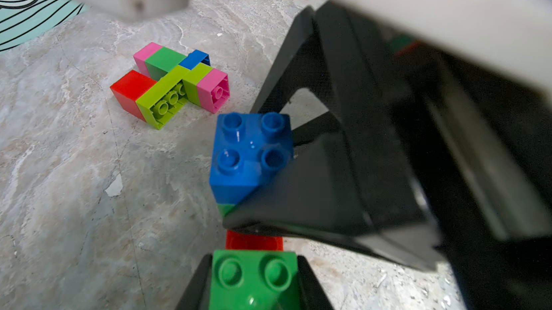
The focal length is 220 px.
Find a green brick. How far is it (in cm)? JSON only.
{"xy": [252, 288], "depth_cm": 7.5}
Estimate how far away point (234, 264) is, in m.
0.08
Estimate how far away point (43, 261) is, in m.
0.17
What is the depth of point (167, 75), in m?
0.24
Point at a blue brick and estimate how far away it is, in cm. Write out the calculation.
Pixel: (252, 153)
Endpoints: (251, 114), (251, 192)
Size in the image = 192 - 114 = 78 px
Actual size: about 2.8 cm
Depth = focal length * actual size / size in the image = 220 * 2.8 / 78 = 7.9 cm
